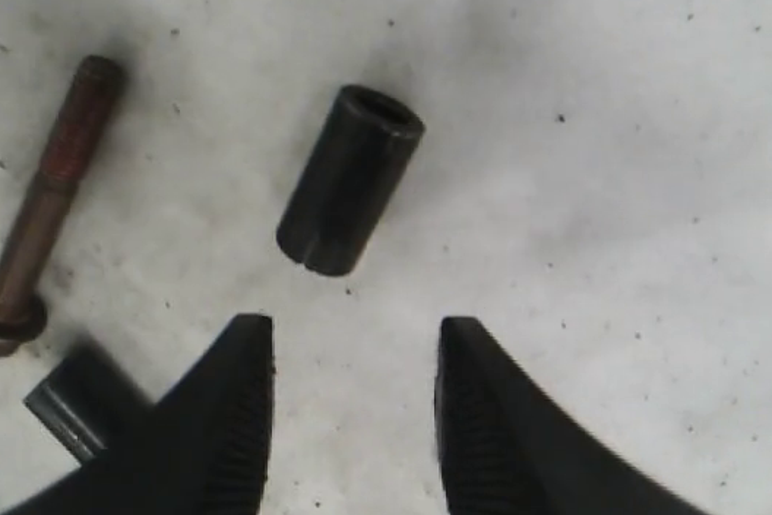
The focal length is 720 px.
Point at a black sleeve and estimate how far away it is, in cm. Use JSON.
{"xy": [351, 180], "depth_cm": 13.5}
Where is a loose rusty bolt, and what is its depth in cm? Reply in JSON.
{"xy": [37, 205], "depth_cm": 16.0}
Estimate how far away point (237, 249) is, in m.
0.163
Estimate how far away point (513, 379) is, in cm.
9.3
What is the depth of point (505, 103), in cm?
14.0
